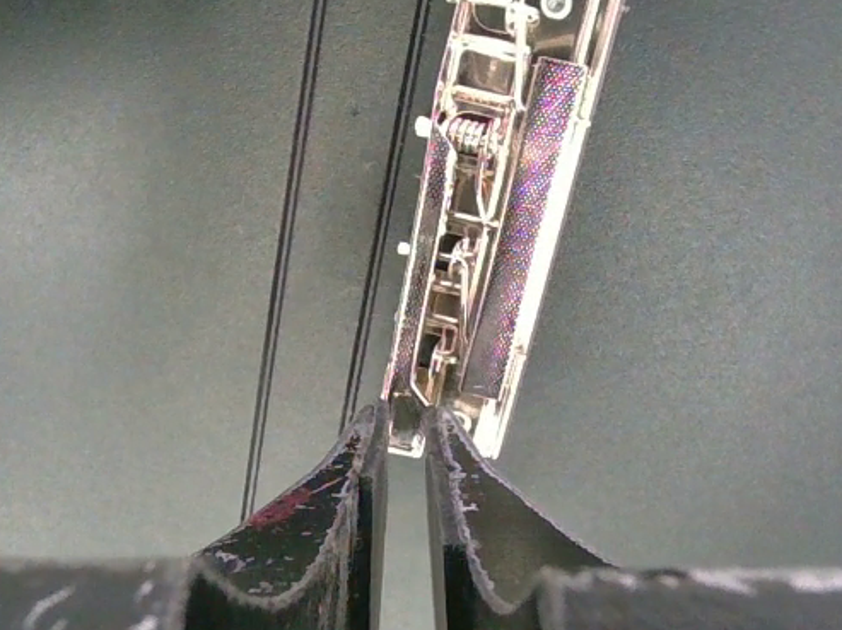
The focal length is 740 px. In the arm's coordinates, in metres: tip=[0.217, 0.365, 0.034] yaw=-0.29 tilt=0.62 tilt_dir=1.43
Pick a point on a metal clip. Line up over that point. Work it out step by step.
Metal clip: pixel (538, 11)
Where the gripper would land: (412, 397)
Gap right in the picture: about 0.024 m
Gap up in the picture: about 0.078 m
Picture right, in the arm's axes = (cos(yaw), sin(yaw)) = (cos(-0.29), sin(-0.29)) = (0.958, -0.286)
Picture up, in the arm's axes = (-sin(yaw), cos(yaw)) = (0.286, 0.958)
Move = gap right * picture right + gap up * picture up = 0.024 * (0.958, -0.286) + 0.078 * (0.286, 0.958) = (0.045, 0.068) m
New position = tip + move = (0.217, 0.365) + (0.045, 0.068) = (0.262, 0.433) m
Length of the move = sqrt(0.045^2 + 0.068^2) = 0.082 m
Already lined up (within 0.02 m)? 0.082 >= 0.02, so no
